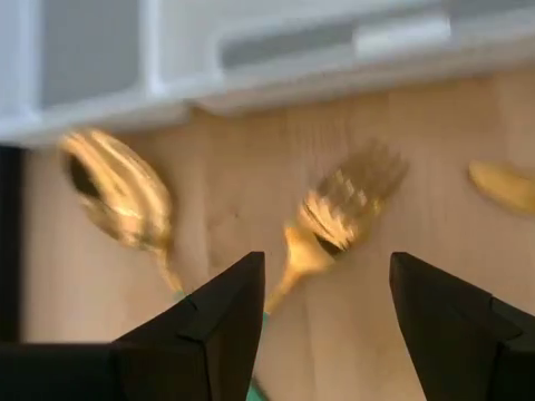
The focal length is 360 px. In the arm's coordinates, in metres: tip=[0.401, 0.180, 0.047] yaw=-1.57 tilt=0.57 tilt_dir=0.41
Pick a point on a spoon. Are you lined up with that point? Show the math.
Spoon: at (117, 199)
Spot straight below the gripper: (354, 266)
Error right in the image ≈ -0.107 m
Error up in the image ≈ 0.032 m
Image right, in the arm's axes = (cos(yaw), sin(yaw)) = (cos(-1.57), sin(-1.57)) = (0.001, -1.000)
Image up, in the arm's axes = (-sin(yaw), cos(yaw)) = (1.000, 0.001)
Move = error right × image right + error up × image up = -0.107 × (0.001, -1.000) + 0.032 × (1.000, 0.001) = (0.032, 0.107) m
Target = tip + move = (0.401, 0.180) + (0.032, 0.107) = (0.433, 0.287) m
Length of the move = √(0.032² + 0.107²) = 0.112 m
Lined up (within 0.02 m)? 0.112 ≥ 0.02, so no
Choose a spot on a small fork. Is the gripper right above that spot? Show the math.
Small fork: at (334, 214)
Spot straight below the gripper: (354, 266)
Error right in the image ≈ -0.005 m
Error up in the image ≈ 0.021 m
Image right, in the arm's axes = (cos(yaw), sin(yaw)) = (cos(-1.57), sin(-1.57)) = (0.001, -1.000)
Image up, in the arm's axes = (-sin(yaw), cos(yaw)) = (1.000, 0.001)
Move = error right × image right + error up × image up = -0.005 × (0.001, -1.000) + 0.021 × (1.000, 0.001) = (0.021, 0.005) m
Target = tip + move = (0.401, 0.180) + (0.021, 0.005) = (0.422, 0.185) m
Length of the move = √(0.021² + 0.005²) = 0.022 m
Lined up (within 0.02 m)? 0.022 ≥ 0.02, so no
